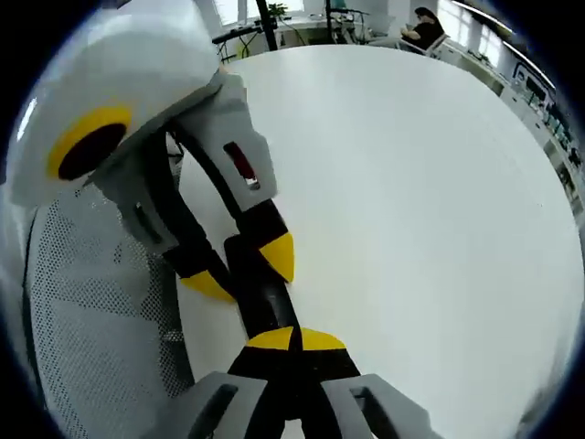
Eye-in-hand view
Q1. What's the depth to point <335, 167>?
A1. 181 mm

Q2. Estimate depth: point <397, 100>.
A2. 222 mm

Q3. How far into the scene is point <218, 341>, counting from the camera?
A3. 136 mm

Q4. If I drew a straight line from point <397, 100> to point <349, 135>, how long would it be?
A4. 147 mm

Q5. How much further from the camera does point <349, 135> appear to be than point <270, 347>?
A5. 115 mm

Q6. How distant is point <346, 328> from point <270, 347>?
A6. 72 mm

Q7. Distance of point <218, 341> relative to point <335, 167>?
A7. 194 mm

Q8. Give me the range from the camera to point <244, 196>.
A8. 97 mm

